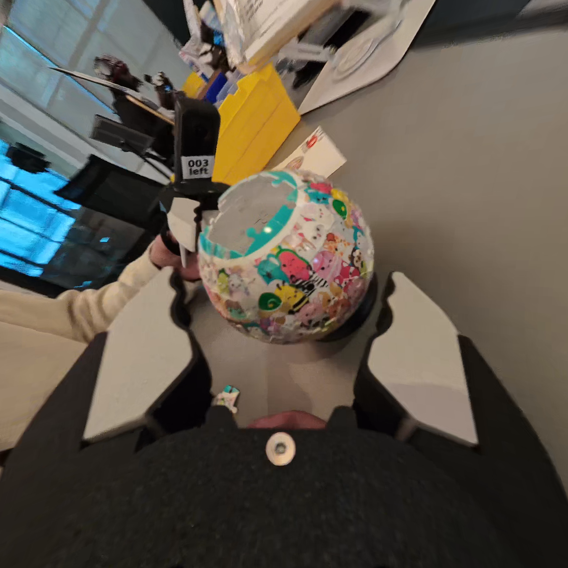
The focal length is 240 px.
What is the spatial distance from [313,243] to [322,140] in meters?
0.33

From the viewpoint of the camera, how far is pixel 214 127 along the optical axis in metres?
0.26

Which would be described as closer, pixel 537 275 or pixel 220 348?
pixel 537 275

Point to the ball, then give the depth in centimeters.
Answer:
(288,261), 12.3 centimeters

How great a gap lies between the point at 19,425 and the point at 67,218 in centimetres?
543.2

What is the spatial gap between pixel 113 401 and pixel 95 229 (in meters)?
5.33

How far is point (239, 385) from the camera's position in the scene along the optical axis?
0.854 feet

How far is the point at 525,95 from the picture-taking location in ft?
0.62

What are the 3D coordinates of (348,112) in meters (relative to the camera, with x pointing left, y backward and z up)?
(-0.099, -0.366, 0.264)

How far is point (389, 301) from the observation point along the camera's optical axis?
0.317 ft

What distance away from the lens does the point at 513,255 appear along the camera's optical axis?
5.92 inches

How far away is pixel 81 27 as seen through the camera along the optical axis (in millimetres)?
3326

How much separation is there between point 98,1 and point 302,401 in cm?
554.6

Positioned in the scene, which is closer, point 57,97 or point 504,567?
point 504,567

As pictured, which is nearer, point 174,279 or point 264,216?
point 174,279

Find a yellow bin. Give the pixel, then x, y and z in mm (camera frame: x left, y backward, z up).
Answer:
(255, 123), at (52, -437, 295)

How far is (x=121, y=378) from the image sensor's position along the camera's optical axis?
6.6 centimetres

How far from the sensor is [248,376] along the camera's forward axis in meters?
0.26

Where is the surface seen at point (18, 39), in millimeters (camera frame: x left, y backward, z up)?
(3615, -3248, 3329)
